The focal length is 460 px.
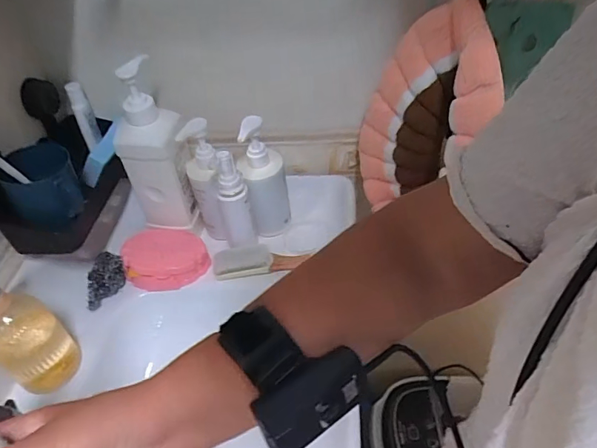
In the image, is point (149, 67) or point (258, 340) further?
point (149, 67)

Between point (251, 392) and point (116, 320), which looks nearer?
point (251, 392)

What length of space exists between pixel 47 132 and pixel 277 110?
35.6 centimetres

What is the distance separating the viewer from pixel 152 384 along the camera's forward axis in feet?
0.908

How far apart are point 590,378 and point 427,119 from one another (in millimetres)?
479

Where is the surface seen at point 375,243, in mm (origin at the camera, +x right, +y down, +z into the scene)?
(52, 13, 313)

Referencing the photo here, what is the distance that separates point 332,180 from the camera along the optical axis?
0.789m

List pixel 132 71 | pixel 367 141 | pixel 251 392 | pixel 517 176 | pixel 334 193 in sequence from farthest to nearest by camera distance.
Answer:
pixel 334 193 → pixel 367 141 → pixel 132 71 → pixel 251 392 → pixel 517 176

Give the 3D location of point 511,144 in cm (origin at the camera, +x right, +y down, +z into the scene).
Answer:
(11.0, -4.1, 24.3)

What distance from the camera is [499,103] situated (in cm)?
49.9

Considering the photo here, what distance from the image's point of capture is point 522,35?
596mm

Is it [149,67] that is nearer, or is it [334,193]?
[149,67]

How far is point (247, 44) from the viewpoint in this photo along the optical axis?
631 millimetres

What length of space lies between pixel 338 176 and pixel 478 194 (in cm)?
53.7

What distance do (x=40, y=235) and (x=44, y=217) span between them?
25 mm

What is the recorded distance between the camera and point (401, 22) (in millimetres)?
653

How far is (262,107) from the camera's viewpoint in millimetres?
742

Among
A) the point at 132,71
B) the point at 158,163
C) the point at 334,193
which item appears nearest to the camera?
the point at 132,71

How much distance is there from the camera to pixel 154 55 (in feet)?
2.097

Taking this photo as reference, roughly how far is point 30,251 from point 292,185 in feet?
1.298

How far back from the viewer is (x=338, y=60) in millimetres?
676

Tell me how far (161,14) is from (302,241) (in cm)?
40.0

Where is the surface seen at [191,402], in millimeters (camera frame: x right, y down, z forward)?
(-64, 108, 273)
